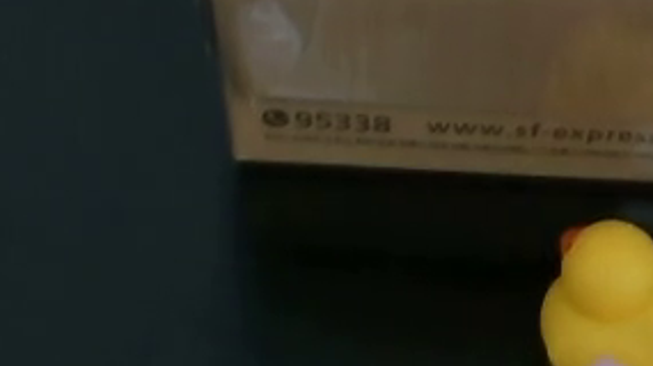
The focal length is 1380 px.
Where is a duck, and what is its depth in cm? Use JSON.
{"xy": [617, 307], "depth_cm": 40.6}
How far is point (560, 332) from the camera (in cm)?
42.0
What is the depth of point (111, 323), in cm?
43.0
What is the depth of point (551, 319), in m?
0.424
